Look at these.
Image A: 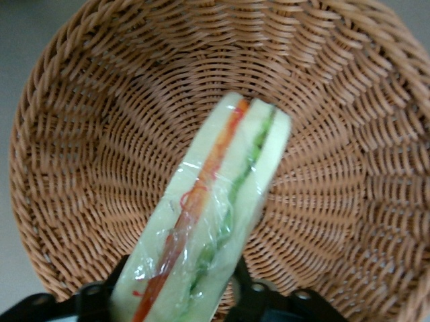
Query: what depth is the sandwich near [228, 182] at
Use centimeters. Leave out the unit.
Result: 14.1
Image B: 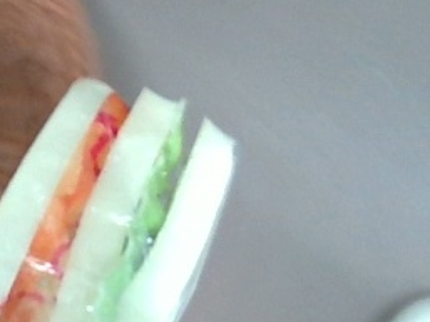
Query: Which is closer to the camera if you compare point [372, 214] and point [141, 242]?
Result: point [141, 242]
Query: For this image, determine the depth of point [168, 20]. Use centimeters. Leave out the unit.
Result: 41.0
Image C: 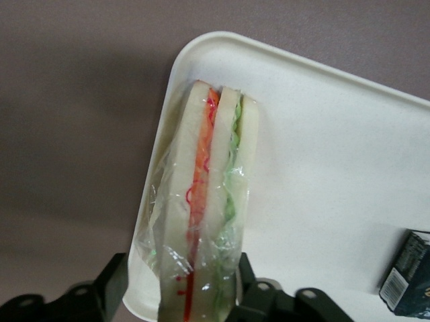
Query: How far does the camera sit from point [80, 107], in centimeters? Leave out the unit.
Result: 20.2
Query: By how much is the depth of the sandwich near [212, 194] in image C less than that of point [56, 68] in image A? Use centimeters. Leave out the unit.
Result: 2.2
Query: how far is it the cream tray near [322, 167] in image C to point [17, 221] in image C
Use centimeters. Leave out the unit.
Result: 27.6
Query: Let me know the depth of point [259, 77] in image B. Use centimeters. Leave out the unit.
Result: 41.9
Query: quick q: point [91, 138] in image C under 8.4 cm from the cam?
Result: no
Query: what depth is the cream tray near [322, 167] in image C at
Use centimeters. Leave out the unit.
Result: 21.8
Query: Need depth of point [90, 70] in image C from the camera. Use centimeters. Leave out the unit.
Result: 19.3
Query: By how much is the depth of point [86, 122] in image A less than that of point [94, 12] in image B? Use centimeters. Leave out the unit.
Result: 20.2
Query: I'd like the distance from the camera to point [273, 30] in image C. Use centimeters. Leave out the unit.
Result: 18.4
